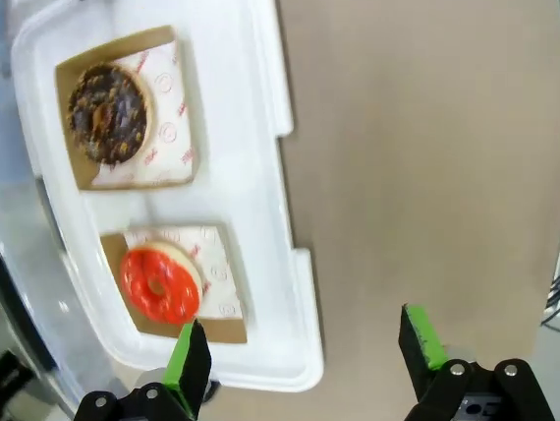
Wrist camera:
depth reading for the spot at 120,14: 27.1 cm
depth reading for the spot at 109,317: 41.5 cm
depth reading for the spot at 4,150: 32.0 cm
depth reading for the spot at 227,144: 29.9 cm
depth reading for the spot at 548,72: 21.6 cm
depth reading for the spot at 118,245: 34.2 cm
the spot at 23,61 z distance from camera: 30.1 cm
